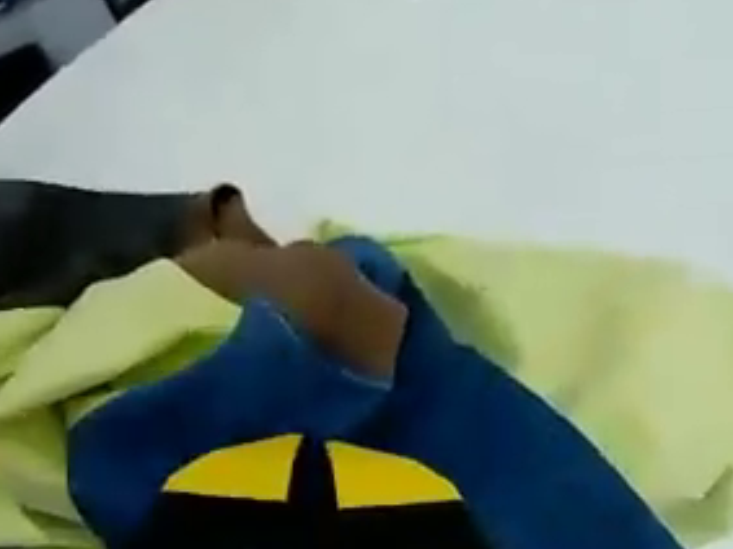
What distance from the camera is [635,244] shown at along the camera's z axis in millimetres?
192

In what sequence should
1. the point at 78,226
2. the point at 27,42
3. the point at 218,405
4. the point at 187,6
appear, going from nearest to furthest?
1. the point at 218,405
2. the point at 78,226
3. the point at 187,6
4. the point at 27,42

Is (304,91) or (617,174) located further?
(304,91)

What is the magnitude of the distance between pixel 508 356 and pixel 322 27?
1.131ft

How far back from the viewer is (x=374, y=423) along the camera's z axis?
13.5 centimetres

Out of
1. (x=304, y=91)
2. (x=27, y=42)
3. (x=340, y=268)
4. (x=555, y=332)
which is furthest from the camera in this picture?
(x=27, y=42)

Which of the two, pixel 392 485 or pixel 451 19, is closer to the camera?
pixel 392 485

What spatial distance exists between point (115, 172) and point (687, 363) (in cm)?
35.5

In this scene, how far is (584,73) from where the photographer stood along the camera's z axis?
0.272m

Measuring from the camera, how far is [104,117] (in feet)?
1.405

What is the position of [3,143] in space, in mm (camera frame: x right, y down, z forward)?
(-391, -131, 485)

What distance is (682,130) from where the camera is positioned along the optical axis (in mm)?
221

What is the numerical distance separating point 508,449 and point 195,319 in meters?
0.088

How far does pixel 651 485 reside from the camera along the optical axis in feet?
0.436

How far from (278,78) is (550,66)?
0.192 m

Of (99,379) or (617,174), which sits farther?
(617,174)

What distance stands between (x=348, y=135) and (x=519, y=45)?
0.126 meters

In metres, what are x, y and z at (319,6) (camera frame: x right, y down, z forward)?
(-0.039, -0.244, 0.457)

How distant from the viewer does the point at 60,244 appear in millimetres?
201

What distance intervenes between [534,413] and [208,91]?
36.2 centimetres

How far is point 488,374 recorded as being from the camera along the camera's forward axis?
0.139 meters

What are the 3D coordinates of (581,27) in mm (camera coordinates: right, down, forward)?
(142, -151, 304)

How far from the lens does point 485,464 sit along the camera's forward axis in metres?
0.121
